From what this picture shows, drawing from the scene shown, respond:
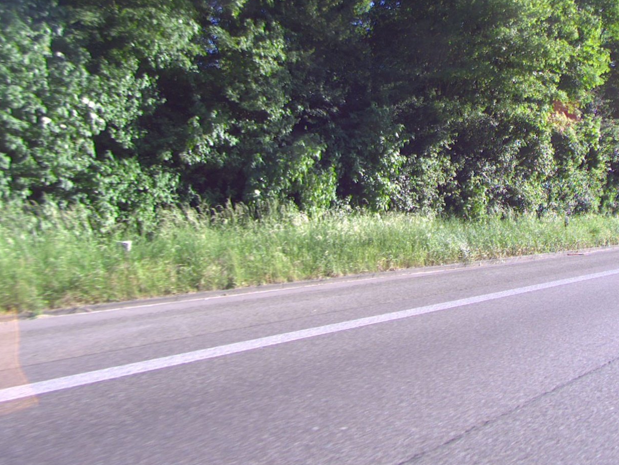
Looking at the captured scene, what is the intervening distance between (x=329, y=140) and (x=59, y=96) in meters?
7.04

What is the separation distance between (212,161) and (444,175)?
380 inches

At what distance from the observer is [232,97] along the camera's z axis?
507 inches

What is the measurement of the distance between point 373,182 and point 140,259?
838 cm

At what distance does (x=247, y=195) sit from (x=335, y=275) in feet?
11.0

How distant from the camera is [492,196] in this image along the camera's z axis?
18613 millimetres

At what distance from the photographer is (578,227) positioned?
18.0 metres

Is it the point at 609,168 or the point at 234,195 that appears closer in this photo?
the point at 234,195

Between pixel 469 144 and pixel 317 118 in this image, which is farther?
pixel 469 144

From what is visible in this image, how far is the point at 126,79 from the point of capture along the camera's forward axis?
10.7m

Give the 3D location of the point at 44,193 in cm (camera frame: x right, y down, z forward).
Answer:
(-485, -69, 954)

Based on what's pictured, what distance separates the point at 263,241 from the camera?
9803mm

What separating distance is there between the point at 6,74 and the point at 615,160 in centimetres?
2979

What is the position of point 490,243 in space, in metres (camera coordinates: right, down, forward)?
(5.03, 0.31, 13.56)

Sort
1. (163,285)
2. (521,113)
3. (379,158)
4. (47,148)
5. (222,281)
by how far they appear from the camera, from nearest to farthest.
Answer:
1. (163,285)
2. (222,281)
3. (47,148)
4. (379,158)
5. (521,113)

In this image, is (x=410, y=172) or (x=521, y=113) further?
(x=521, y=113)

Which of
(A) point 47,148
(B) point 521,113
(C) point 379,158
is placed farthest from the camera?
(B) point 521,113

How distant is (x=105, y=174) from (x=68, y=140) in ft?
2.98

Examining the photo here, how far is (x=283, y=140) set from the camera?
14205mm

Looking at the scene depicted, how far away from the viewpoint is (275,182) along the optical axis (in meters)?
12.7

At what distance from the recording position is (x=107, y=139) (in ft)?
37.5

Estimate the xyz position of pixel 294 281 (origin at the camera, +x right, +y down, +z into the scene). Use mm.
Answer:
(-260, 878, 9474)

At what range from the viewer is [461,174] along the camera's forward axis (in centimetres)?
1951
